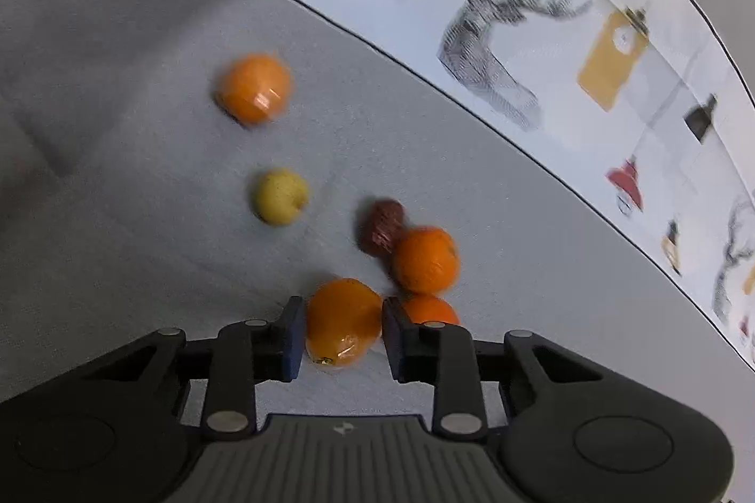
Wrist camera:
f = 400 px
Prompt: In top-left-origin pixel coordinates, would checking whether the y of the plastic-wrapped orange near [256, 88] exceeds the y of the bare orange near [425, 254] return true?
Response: no

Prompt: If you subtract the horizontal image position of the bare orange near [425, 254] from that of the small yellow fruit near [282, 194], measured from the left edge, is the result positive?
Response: no

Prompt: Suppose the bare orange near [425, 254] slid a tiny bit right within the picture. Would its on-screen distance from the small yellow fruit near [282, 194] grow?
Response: yes

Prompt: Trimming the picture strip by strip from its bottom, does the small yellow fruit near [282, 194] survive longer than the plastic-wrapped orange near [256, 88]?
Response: no

